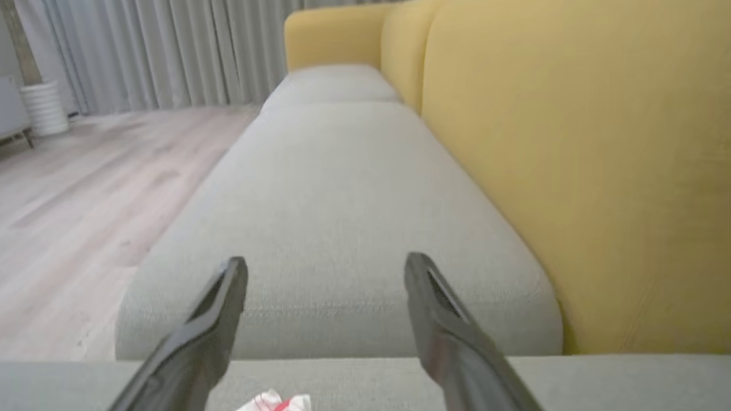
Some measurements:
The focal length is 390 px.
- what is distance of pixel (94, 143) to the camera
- 2.359 metres
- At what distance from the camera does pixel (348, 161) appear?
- 0.785 metres
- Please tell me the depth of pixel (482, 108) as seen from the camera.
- 0.810 metres
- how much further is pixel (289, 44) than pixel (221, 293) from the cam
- 2.392 metres
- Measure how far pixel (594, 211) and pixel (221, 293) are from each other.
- 0.468 metres
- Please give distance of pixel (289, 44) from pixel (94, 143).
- 1.400 metres
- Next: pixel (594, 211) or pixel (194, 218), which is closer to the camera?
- Pixel (594, 211)
